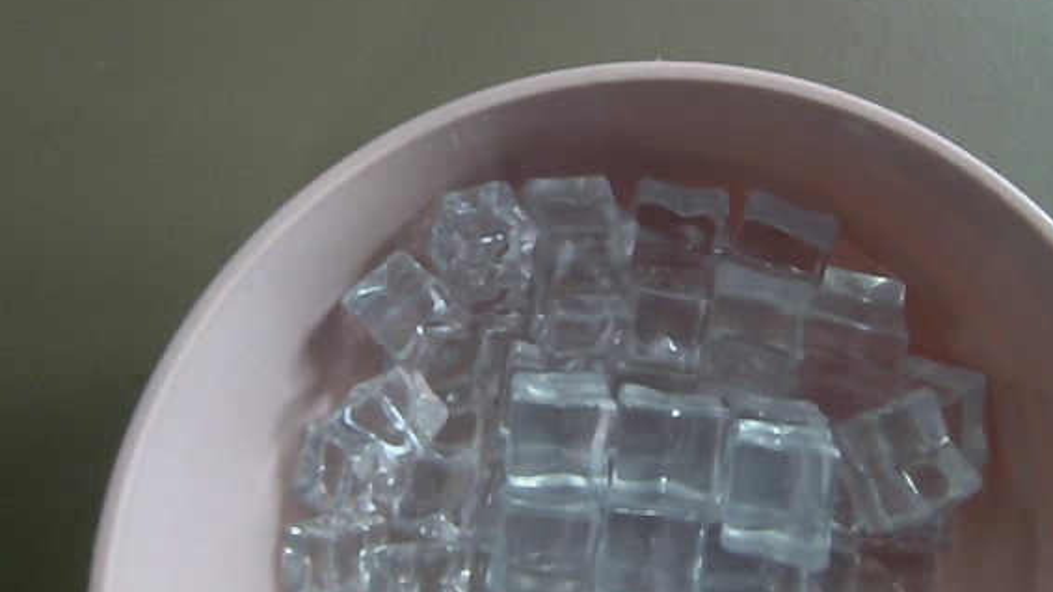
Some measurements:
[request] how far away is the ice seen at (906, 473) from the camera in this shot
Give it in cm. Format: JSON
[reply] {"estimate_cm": 19.4}
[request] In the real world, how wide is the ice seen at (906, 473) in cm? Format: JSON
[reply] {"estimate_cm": 2.5}
